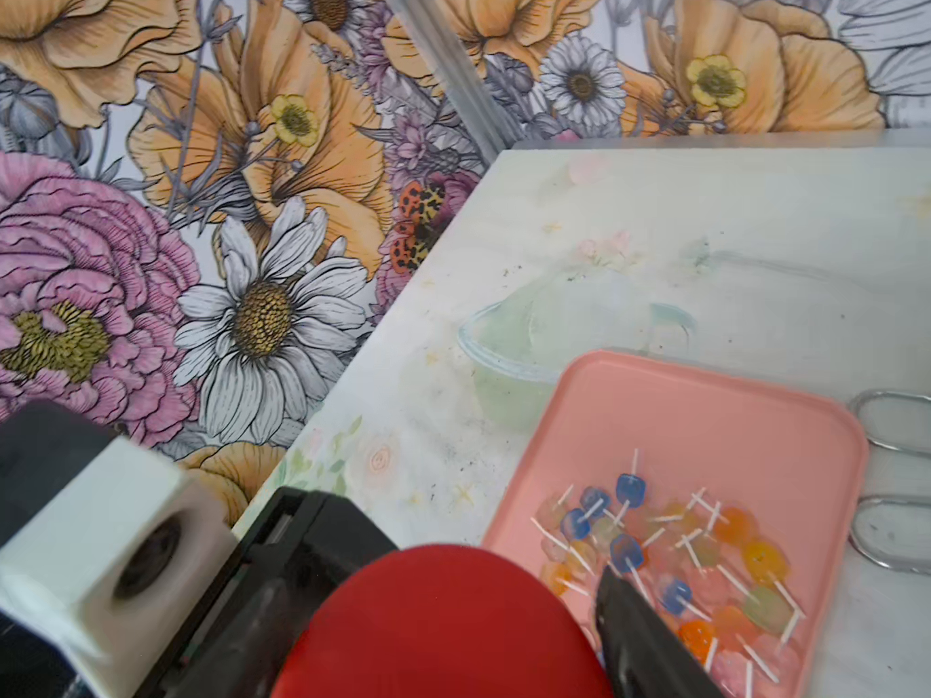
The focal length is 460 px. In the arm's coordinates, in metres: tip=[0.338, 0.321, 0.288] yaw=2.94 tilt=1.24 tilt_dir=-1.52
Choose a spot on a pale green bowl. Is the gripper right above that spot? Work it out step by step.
Pale green bowl: at (528, 337)
Where the gripper would land: (451, 599)
Offset right in the picture ≈ -0.094 m (measured parallel to the ground, though from here the point appears right of the landing spot)
Offset up in the picture ≈ 0.302 m
Picture right, in the arm's axes = (cos(yaw), sin(yaw)) = (cos(2.94), sin(2.94)) = (-0.980, 0.200)
Picture up, in the arm's axes = (-sin(yaw), cos(yaw)) = (-0.200, -0.980)
Move = offset right × picture right + offset up × picture up = -0.094 × (-0.980, 0.200) + 0.302 × (-0.200, -0.980) = (0.032, -0.315) m
Target = tip + move = (0.338, 0.321) + (0.032, -0.315) = (0.370, 0.006) m
Length of the move = √(0.032² + (-0.315)²) = 0.317 m
Lined up (within 0.02 m)? 0.317 ≥ 0.02, so no
